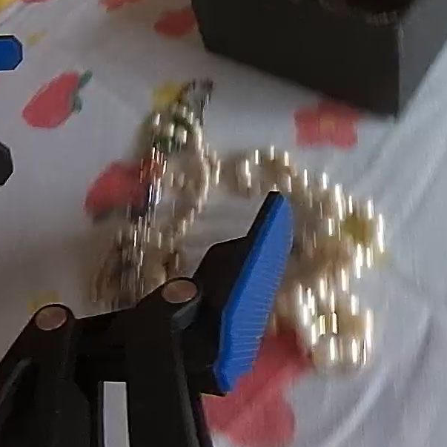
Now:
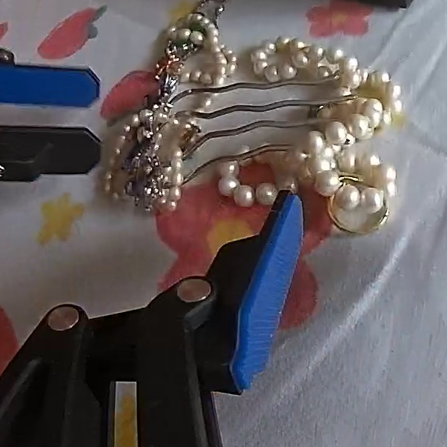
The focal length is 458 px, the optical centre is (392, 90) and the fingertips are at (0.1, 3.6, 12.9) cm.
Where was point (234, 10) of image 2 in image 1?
[220, 102]
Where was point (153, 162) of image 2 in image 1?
[138, 286]
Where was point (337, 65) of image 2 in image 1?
[323, 194]
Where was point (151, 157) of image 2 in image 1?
[136, 281]
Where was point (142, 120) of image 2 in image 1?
[127, 237]
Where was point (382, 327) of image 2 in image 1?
out of view
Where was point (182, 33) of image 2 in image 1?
[167, 129]
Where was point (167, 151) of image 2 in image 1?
[152, 274]
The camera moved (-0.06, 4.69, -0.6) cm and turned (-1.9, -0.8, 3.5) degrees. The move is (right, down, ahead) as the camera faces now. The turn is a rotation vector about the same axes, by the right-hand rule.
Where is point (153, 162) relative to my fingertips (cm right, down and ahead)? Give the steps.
Match in image 1: (138, 286)
Lens distortion: too large to triangulate
Depth by eye ≈ 15.0 cm
Right of the camera ≈ -8.7 cm
Down from the camera ≈ 2.6 cm
Offset = (right, down, depth) - fingertips = (-8.7, 2.6, 15.0) - (0.1, 3.6, 12.9) = (-8.8, -1.0, 2.1) cm
Would closing now pinch that exact spot? no
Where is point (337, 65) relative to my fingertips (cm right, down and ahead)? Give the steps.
Match in image 1: (323, 194)
Lens distortion: small
Without the rotation = (323, 194) rotated by (1.9, 0.8, -3.5) degrees = (336, 182)
Disparity in y = 182 - 65 = 117 px
Pixels from centre = 182 - 90 = 92 px
Depth = (focal length × move down - pixels from centre × move ahead) / disparity = (458 × 4.69 - 92 × (-0.6)) / 117 = (2148.02 - (-55.2)) / 117 = 2203.22 / 117 = 18.8 cm
Right of the camera = (x - centre x) × depth / focal length = (337 - 392) × 18.8 / 458 = -2.3 cm
Down from the camera = (y - centre y) × depth / focal length = (65 - 90) × 18.8 / 458 = -1.0 cm
Offset = (right, down, depth) - fingertips = (-2.3, -1.0, 18.8) - (0.1, 3.6, 12.9) = (-2.4, -4.6, 5.9) cm
Would closing now pinch that exact spot? no
